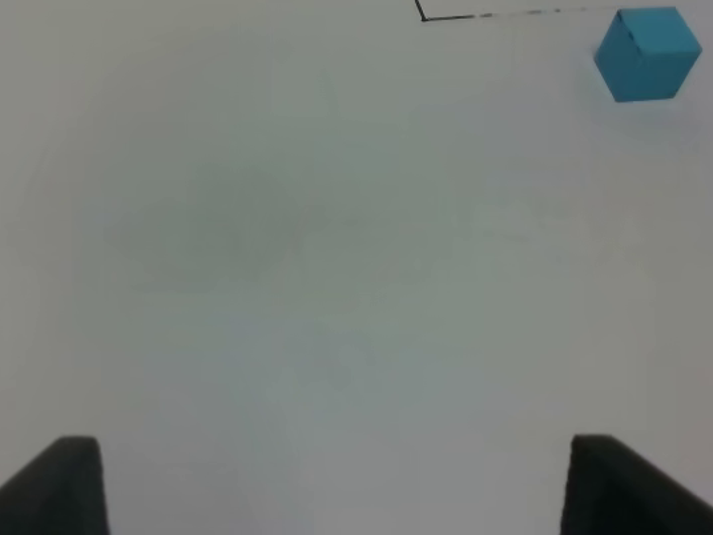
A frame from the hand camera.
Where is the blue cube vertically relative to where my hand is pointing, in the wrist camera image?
1.0 centimeters up.
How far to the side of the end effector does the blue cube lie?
17.6 centimeters to the right.
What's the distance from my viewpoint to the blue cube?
44.1 centimeters.
